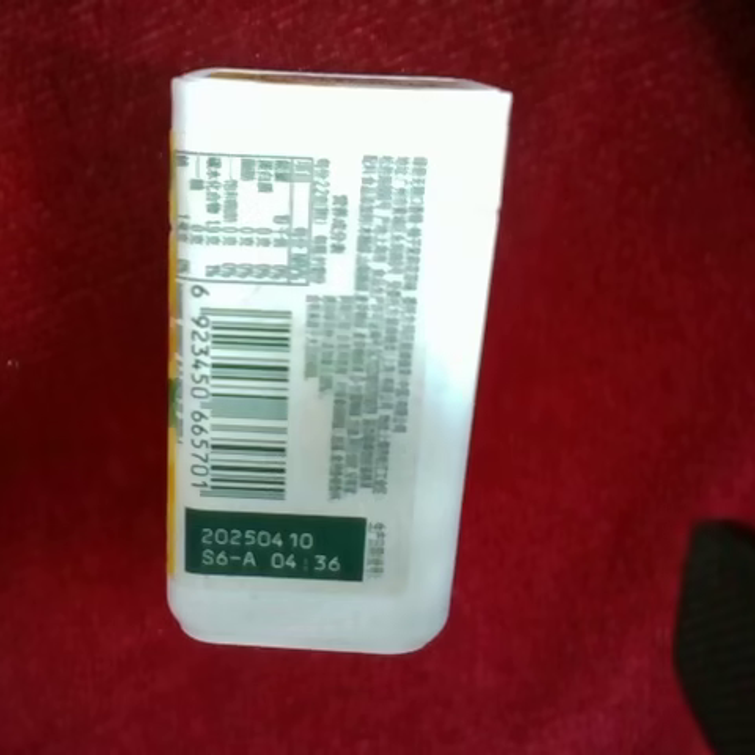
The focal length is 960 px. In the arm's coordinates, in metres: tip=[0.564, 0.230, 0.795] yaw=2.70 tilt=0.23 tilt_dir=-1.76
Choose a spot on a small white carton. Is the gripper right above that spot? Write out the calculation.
Small white carton: pixel (323, 378)
Where the gripper would land: (296, 569)
Error right in the image ≈ 0.004 m
Error up in the image ≈ 0.027 m
Image right, in the arm's axes = (cos(yaw), sin(yaw)) = (cos(2.70), sin(2.70)) = (-0.904, 0.427)
Image up, in the arm's axes = (-sin(yaw), cos(yaw)) = (-0.427, -0.904)
Move = error right · image right + error up · image up = 0.004 · (-0.904, 0.427) + 0.027 · (-0.427, -0.904) = (-0.015, -0.023) m
Target = tip + move = (0.564, 0.230) + (-0.015, -0.023) = (0.549, 0.207) m
Distance to move = √((-0.015)² + (-0.023)²) = 0.027 m
Lined up (within 0.02 m)? 0.027 ≥ 0.02, so no
